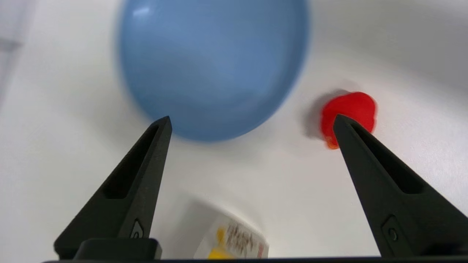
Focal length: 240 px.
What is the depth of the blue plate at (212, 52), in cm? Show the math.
Physical span ~ 18.3 cm
Edge pixels: (123, 70), (299, 70)
Apparent span = 299 - 123 = 176 px
Depth = focal length * physical span / apparent span = 240 * 18.3 / 176 = 25.0 cm
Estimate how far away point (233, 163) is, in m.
0.254
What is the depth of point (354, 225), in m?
0.225
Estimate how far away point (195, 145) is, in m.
0.265
